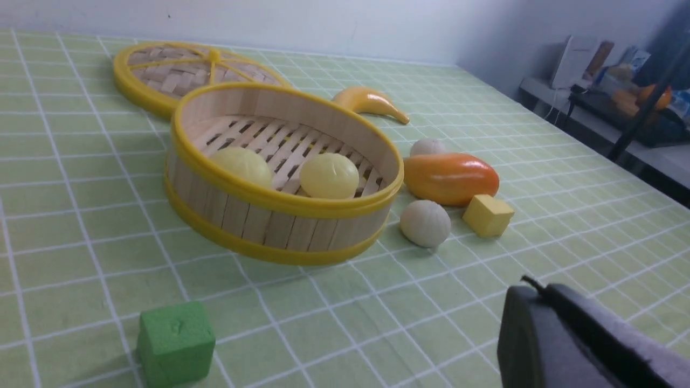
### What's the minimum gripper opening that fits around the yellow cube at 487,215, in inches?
About 2.0 inches

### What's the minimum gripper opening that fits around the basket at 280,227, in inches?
About 7.6 inches

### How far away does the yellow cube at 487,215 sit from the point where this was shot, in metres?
About 0.529 metres

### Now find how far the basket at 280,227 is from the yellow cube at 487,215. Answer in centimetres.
About 25.0 centimetres

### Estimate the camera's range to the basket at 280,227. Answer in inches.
About 15.1 inches

